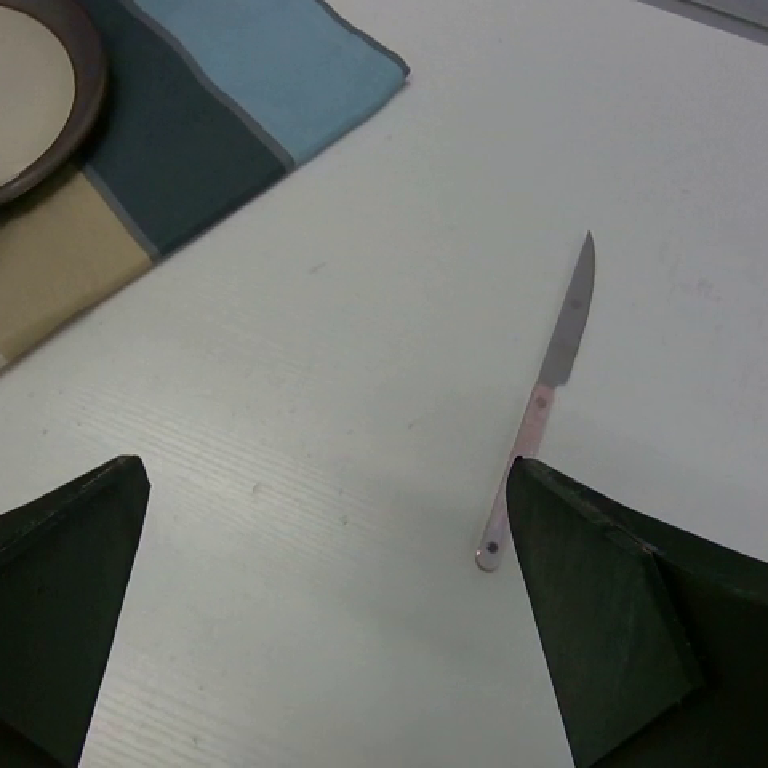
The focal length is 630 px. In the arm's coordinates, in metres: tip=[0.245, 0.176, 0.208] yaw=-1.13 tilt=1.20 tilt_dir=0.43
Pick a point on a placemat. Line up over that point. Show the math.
Placemat: at (229, 88)
Spot straight below the gripper: (316, 549)
Error right in the image ~ -0.062 m
Error up in the image ~ 0.316 m
Image right, in the arm's axes = (cos(yaw), sin(yaw)) = (cos(-1.13), sin(-1.13)) = (0.427, -0.904)
Image up, in the arm's axes = (-sin(yaw), cos(yaw)) = (0.904, 0.427)
Move = error right * image right + error up * image up = -0.062 * (0.427, -0.904) + 0.316 * (0.904, 0.427) = (0.259, 0.191) m
Target = tip + move = (0.245, 0.176) + (0.259, 0.191) = (0.504, 0.367) m
Distance to move = sqrt(0.259**2 + 0.191**2) = 0.322 m
Lined up before moving (within 0.02 m)? 0.322 >= 0.02, so no
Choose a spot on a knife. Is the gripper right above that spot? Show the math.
Knife: at (568, 335)
Spot straight below the gripper: (316, 549)
Error right in the image ~ 0.157 m
Error up in the image ~ 0.129 m
Image right, in the arm's axes = (cos(yaw), sin(yaw)) = (cos(-1.13), sin(-1.13)) = (0.427, -0.904)
Image up, in the arm's axes = (-sin(yaw), cos(yaw)) = (0.904, 0.427)
Move = error right * image right + error up * image up = 0.157 * (0.427, -0.904) + 0.129 * (0.904, 0.427) = (0.184, -0.087) m
Target = tip + move = (0.245, 0.176) + (0.184, -0.087) = (0.429, 0.089) m
Distance to move = sqrt(0.184**2 + (-0.087)**2) = 0.204 m
Lined up (within 0.02 m)? 0.204 >= 0.02, so no
